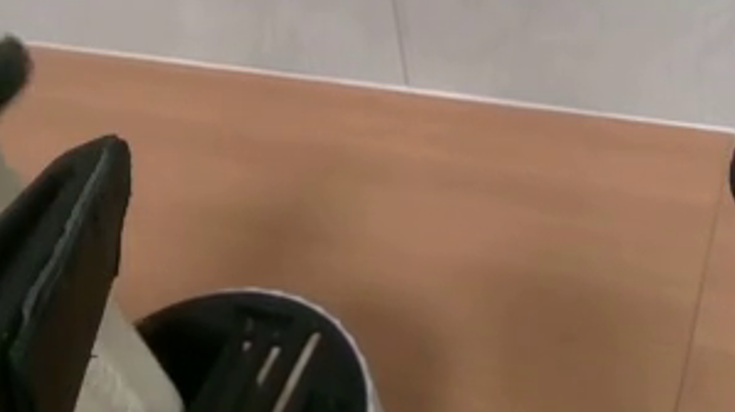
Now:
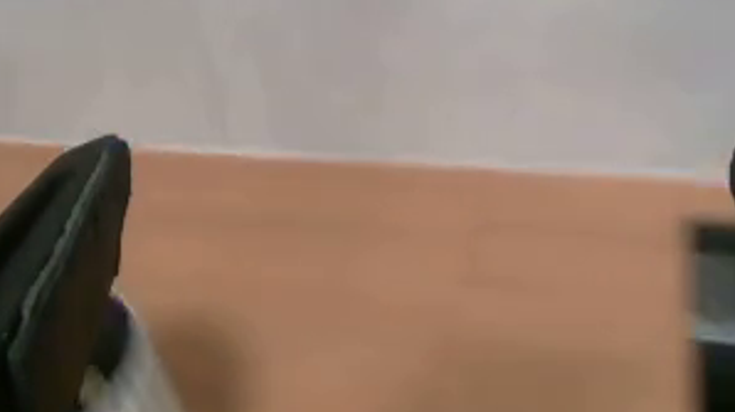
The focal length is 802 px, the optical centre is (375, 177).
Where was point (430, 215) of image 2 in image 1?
[659, 192]
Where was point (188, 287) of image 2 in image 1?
[374, 259]
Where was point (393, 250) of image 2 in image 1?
[616, 234]
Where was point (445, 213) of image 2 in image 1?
[677, 190]
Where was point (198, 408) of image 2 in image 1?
out of view
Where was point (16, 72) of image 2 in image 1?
out of view
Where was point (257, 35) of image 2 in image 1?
out of view
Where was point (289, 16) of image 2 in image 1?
out of view
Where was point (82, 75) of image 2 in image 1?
out of view
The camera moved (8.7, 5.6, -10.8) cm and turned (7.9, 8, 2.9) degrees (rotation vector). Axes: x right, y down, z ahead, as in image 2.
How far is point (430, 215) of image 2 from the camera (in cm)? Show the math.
Same point in image 1: (659, 192)
Lens distortion: small
Corrected for the turn = (659, 192) rotated by (-7.9, -8, -2.9) degrees = (544, 290)
Disparity in x = 544 - 430 = 114 px
Pixels from centre = 544 - 375 = 169 px
Depth = (focal length * move right - pixels from centre * move ahead) / disparity = (802 * 8.7 - 169 * (-10.8)) / 114 = (6977.4 - (-1825.2)) / 114 = 8802.6 / 114 = 77.2 cm
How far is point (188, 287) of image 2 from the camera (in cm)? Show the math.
Same point in image 1: (374, 259)
Lens distortion: small
Corrected for the turn = (374, 259) rotated by (-7.9, -8, -2.9) degrees = (267, 377)
Disparity in y = 377 - 287 = 90 px
Pixels from centre = 377 - 177 = 200 px
Depth = (focal length * move down - pixels from centre * move ahead) / disparity = (802 * 5.6 - 200 * (-10.8)) / 90 = (4491.2 - (-2160)) / 90 = 6651.2 / 90 = 73.9 cm
